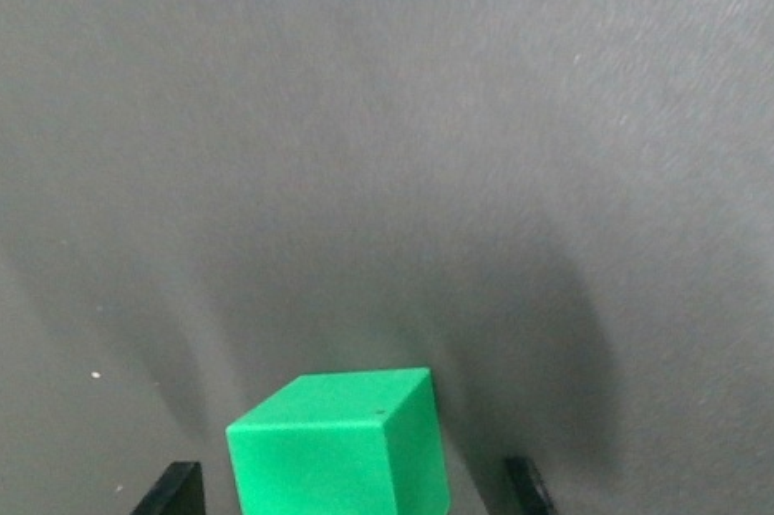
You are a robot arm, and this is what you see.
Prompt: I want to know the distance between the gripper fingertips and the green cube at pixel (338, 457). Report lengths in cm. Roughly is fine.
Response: 5

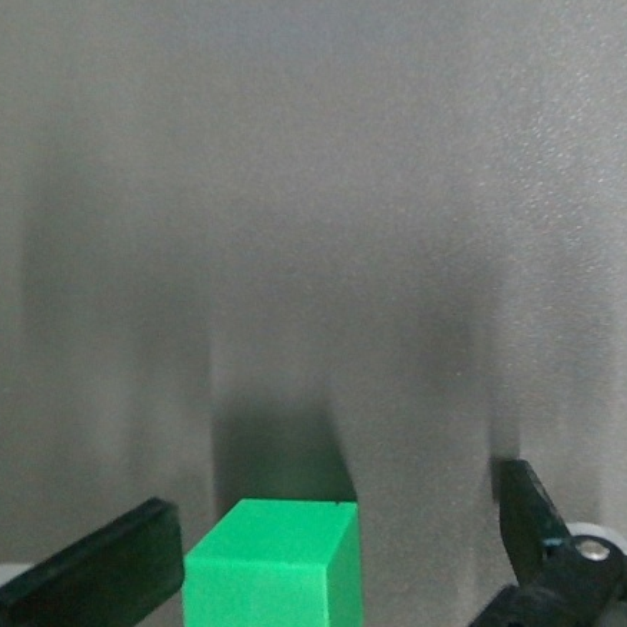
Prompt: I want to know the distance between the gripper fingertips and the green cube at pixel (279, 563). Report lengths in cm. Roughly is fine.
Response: 5

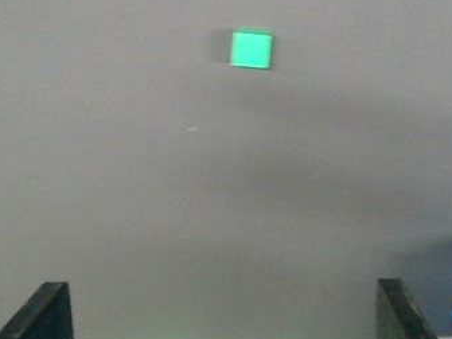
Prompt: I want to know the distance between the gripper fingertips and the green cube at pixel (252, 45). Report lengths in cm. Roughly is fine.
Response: 41

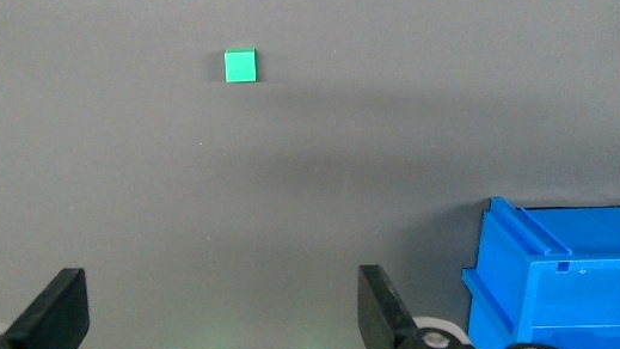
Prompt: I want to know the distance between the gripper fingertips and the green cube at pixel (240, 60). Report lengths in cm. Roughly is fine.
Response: 42

